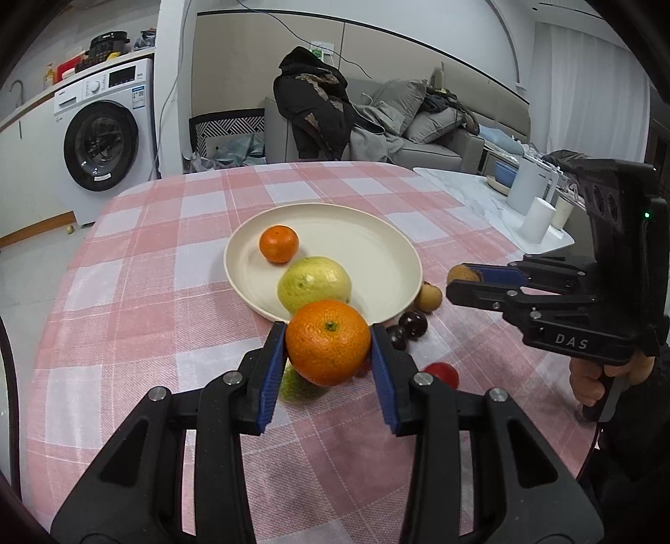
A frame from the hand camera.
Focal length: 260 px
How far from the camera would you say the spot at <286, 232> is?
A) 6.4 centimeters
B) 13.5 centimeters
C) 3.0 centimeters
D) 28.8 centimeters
D
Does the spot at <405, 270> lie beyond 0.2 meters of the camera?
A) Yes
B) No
A
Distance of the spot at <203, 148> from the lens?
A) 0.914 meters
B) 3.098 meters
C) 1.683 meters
C
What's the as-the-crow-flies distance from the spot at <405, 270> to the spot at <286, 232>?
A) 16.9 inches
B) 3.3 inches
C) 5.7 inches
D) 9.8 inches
C
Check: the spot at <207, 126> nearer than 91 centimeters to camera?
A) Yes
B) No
B
